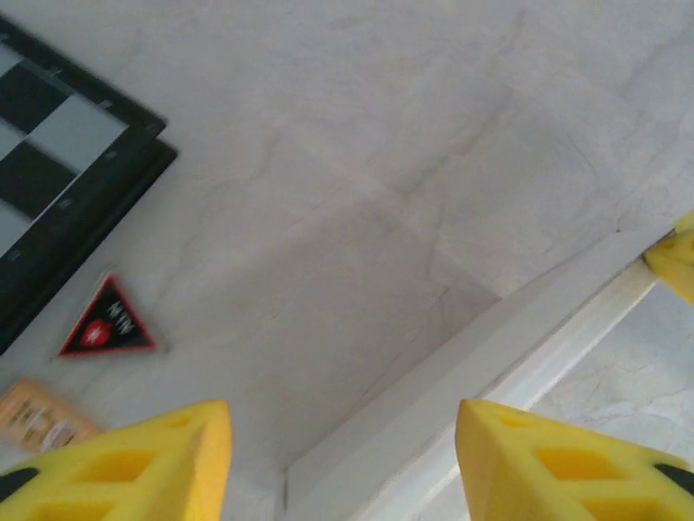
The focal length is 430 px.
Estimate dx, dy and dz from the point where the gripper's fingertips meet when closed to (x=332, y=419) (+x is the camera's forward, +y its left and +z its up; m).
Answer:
(0.188, 0.006, -0.069)

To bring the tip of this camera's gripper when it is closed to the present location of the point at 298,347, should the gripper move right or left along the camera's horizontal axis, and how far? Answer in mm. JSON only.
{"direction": "left", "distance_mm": 29}

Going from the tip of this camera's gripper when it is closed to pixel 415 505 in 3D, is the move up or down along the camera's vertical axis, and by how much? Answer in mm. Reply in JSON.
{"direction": "down", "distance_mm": 50}

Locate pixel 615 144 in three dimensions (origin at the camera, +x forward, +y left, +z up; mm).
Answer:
(384, -250, 107)

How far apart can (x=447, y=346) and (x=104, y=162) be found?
25.6 centimetres

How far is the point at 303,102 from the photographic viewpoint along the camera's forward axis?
34.3 centimetres

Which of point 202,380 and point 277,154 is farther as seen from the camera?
point 277,154

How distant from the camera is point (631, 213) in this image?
36.7 cm

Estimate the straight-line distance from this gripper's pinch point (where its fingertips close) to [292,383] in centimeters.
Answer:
19.8

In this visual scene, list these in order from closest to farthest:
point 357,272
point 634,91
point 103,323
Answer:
1. point 103,323
2. point 357,272
3. point 634,91

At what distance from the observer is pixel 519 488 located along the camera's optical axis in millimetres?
63

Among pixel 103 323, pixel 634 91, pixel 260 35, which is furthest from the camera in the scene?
pixel 634 91

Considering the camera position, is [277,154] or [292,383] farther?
[277,154]

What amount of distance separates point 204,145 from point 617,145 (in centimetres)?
36.1

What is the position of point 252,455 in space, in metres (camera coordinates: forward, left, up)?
(0.267, 0.056, -0.122)

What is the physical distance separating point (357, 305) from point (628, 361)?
21.8 centimetres

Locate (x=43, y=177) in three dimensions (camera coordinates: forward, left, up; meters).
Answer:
(0.252, 0.177, 0.050)

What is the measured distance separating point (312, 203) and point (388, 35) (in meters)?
0.18

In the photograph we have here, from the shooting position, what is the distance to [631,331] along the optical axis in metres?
0.34

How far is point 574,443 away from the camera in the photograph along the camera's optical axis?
0.231ft

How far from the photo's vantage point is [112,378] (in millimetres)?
265

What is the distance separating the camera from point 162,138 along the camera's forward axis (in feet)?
1.03

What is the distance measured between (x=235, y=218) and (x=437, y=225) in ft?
0.50

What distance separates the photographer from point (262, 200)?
1.031ft

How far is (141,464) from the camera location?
0.232 ft

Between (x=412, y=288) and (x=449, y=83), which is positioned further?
(x=449, y=83)

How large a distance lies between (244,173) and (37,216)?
133 millimetres
